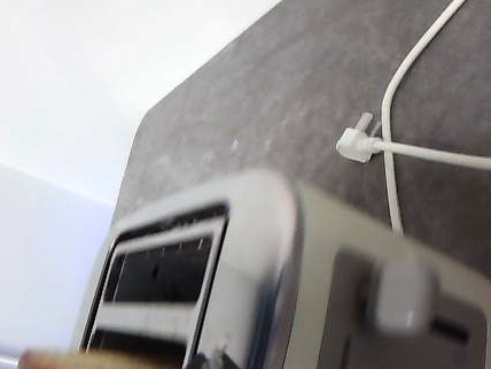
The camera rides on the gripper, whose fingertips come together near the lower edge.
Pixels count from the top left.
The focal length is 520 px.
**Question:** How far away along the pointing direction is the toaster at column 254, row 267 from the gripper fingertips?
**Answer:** 0.091 meters

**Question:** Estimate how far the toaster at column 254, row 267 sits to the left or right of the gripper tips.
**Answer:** Right 0.014 meters

